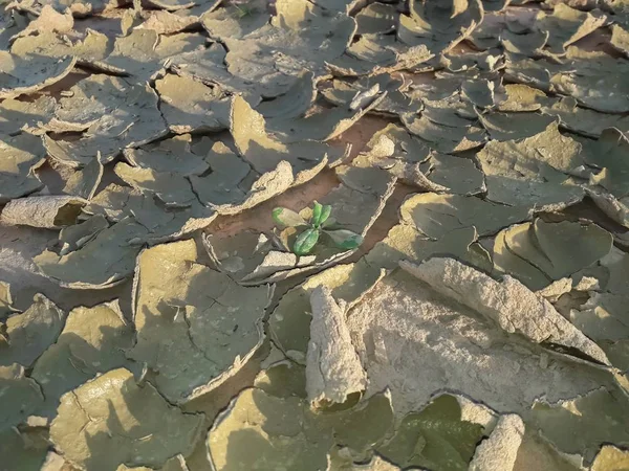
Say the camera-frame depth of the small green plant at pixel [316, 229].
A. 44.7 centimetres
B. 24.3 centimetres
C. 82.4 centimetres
A
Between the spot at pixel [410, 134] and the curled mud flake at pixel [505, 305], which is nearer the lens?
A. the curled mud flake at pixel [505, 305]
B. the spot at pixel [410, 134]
A
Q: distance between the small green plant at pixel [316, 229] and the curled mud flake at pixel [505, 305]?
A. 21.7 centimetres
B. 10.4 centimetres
B
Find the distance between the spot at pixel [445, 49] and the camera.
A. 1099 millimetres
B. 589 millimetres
B
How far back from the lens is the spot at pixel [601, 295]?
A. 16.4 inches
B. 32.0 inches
A
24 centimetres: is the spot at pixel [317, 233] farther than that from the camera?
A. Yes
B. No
A
